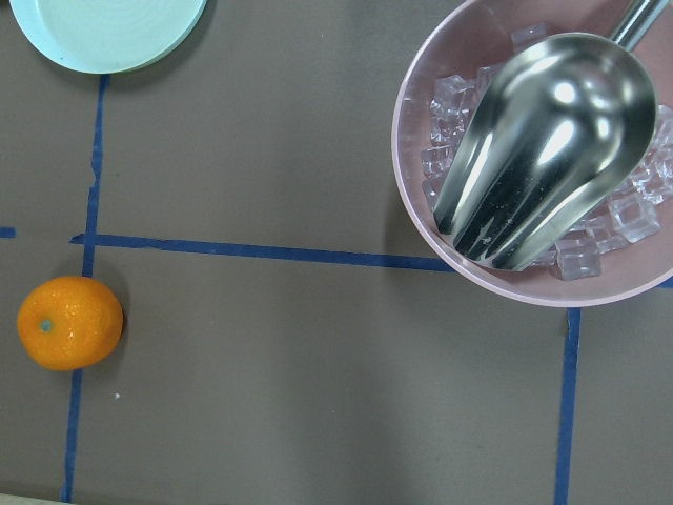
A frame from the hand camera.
Query: The point at (437, 275) — depth? A rough figure will do.
Result: Its depth is about 0.39 m.
Query: What is the direct line distance between the point at (260, 487) and the point at (637, 81)? A rough figure will do.
Result: roughly 0.39 m
Query: What's the camera's distance to the point at (90, 443)? A rough figure will do.
Result: Estimated at 0.42 m.
